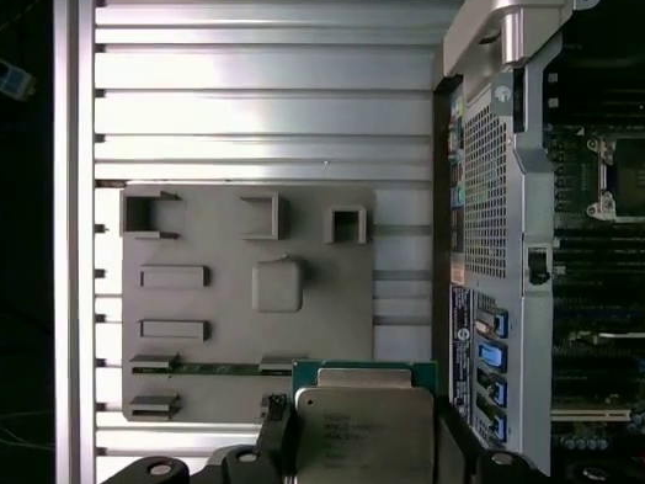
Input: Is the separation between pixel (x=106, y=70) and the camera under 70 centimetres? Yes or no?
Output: yes
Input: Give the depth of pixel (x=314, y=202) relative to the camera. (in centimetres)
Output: 42.3 centimetres
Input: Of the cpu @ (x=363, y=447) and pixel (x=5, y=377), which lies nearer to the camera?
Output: the cpu @ (x=363, y=447)
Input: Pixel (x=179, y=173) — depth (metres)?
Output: 0.431 metres
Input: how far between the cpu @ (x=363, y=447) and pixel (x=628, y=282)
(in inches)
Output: 14.0 inches
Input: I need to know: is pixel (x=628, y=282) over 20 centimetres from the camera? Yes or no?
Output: yes
